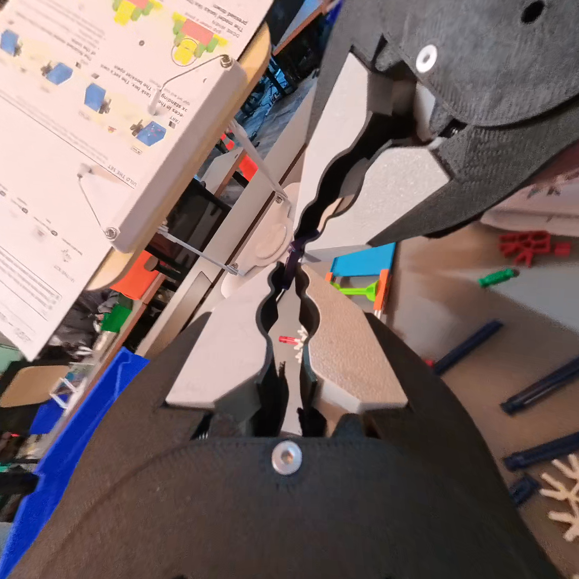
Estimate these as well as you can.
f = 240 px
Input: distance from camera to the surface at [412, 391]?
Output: 66 millimeters.
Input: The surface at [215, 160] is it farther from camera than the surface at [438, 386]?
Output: Yes.
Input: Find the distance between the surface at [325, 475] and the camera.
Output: 47 millimeters.
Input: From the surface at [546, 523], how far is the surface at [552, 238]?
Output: 148 millimeters.
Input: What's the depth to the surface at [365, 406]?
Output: 63 millimeters.
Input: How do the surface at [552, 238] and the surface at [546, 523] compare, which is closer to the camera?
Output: The surface at [546, 523].
